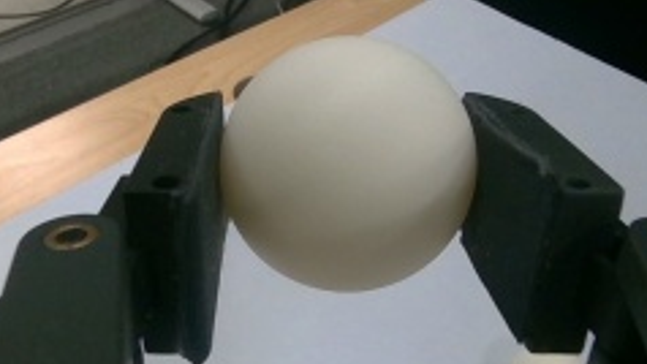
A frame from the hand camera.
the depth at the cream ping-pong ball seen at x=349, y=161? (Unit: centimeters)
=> 9.6
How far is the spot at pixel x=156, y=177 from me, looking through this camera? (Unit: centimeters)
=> 8.3
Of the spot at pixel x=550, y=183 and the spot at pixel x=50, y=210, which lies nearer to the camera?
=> spot at pixel x=550, y=183
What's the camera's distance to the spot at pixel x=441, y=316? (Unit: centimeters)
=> 34.5
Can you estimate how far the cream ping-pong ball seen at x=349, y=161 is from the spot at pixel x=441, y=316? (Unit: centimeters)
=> 27.0
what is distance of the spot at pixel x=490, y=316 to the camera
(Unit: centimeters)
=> 34.8
